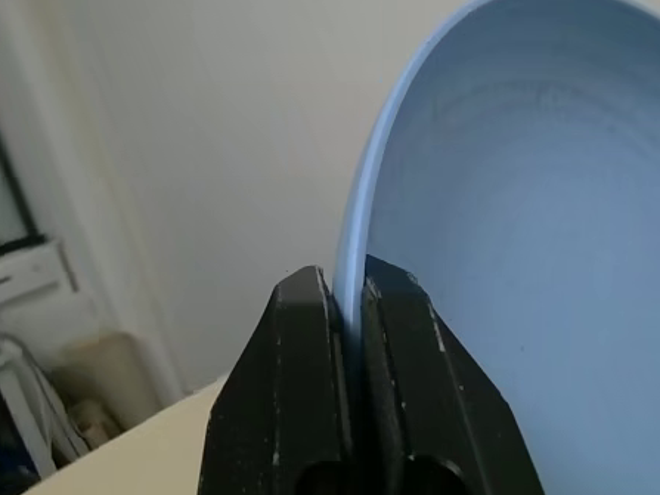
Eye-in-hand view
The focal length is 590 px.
(1) Checking: how far is the spot at pixel (526, 368) from my camera right now, in centimeters?
Solution: 13.5 centimeters
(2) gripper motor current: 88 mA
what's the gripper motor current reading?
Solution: 88 mA
(3) Which object, the spot at pixel (346, 300) or the spot at pixel (541, 367), has more distance to the camera?
Solution: The spot at pixel (541, 367)
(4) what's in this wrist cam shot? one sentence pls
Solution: A black two-jaw gripper is pinching the rim of a light blue, rounded dish in front of a plain pale wall.
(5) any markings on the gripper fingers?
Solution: light scuffs along the edges
(6) Which lies at a shorter distance from the camera: the blue plate @ (582, 280) or the spot at pixel (315, 327)?
Solution: The spot at pixel (315, 327)
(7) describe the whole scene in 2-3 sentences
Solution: Two black gripper jaws are closed on the edge of a light blue dish that fills the right side of the view. Behind it is a plain off-white wall, with a pale tan surface below. Some blurry white and beige items sit at the lower left.
(8) Where along the depth axis is the spot at pixel (585, 303), counting from the camera, in centimeters?
Solution: 15.2 centimeters
